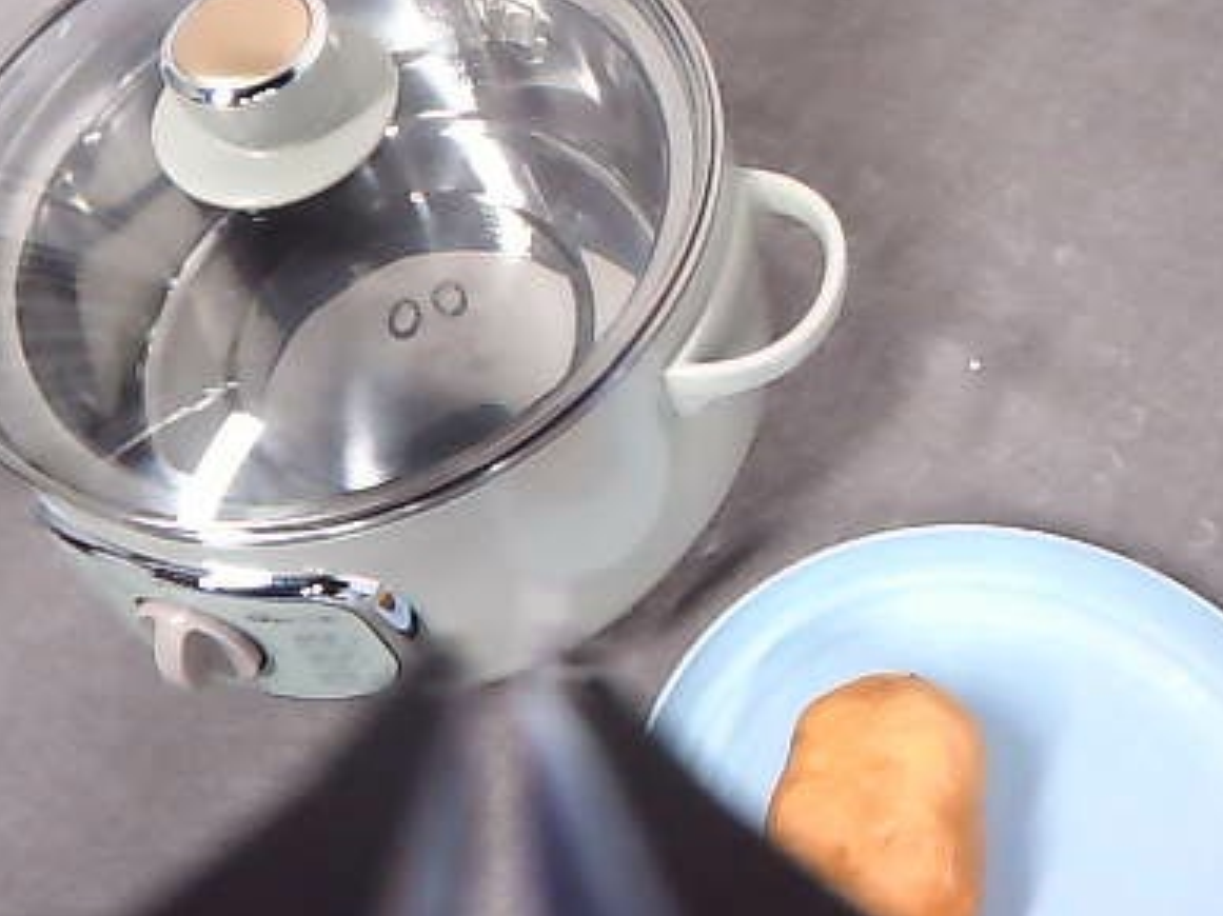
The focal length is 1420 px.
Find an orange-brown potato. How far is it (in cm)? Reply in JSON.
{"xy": [876, 803], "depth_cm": 37.0}
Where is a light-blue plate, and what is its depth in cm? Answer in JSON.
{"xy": [1180, 803], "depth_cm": 40.3}
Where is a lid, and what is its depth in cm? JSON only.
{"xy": [222, 266], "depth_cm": 51.0}
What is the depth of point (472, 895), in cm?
42.8
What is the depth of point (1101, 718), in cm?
41.9
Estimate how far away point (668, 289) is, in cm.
37.3
